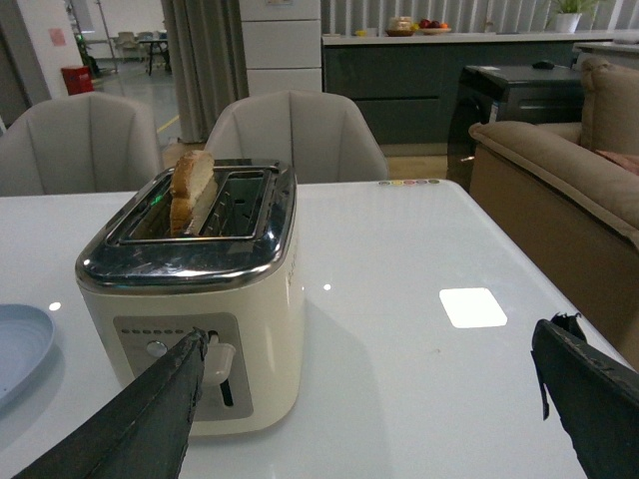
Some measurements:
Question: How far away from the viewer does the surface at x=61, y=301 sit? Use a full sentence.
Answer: Seen from the camera, the surface at x=61, y=301 lies at a depth of 539 millimetres.

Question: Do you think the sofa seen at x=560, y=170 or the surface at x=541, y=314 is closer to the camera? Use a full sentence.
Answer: Between the sofa seen at x=560, y=170 and the surface at x=541, y=314, the one more in the foreground is the surface at x=541, y=314.

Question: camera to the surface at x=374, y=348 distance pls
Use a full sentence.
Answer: Measured from the camera, the surface at x=374, y=348 is 459 millimetres away.

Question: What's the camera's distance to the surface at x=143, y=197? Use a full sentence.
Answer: The camera is separated from the surface at x=143, y=197 by 365 millimetres.

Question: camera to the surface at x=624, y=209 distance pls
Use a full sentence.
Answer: The z-distance from the camera to the surface at x=624, y=209 is 988 millimetres.

